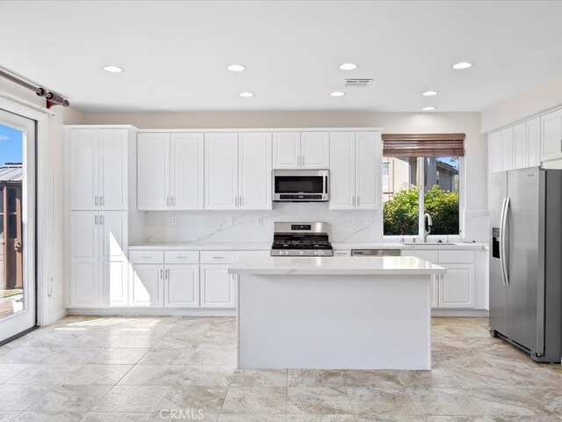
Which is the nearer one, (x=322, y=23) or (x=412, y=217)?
(x=322, y=23)

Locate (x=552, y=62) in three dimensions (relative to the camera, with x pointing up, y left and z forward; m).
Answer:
(1.24, -2.28, 3.62)

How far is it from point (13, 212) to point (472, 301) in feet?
16.9

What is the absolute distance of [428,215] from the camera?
552 centimetres

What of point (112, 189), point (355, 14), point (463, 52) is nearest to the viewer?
point (355, 14)

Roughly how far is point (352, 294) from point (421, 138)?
2.99 meters

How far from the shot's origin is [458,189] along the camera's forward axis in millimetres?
5746

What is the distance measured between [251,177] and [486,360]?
3.17 meters

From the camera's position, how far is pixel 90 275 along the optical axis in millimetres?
5105

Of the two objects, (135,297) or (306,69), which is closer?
(306,69)

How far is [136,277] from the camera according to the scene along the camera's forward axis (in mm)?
5129

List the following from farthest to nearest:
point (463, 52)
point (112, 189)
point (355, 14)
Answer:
point (112, 189) → point (463, 52) → point (355, 14)

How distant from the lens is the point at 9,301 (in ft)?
14.1

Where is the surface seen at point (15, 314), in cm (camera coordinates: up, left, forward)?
(-104, 269, 437)

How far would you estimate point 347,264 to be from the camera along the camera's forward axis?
11.2ft

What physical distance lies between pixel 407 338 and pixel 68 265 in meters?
3.91

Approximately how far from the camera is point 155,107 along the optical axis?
5301 mm

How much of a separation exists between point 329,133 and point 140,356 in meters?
3.27

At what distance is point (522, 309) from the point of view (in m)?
3.80

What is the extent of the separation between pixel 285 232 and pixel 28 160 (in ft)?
9.91

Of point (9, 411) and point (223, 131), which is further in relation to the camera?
point (223, 131)

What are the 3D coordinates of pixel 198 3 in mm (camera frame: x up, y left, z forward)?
(1242, 496, 2580)

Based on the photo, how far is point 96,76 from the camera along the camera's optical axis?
402 cm
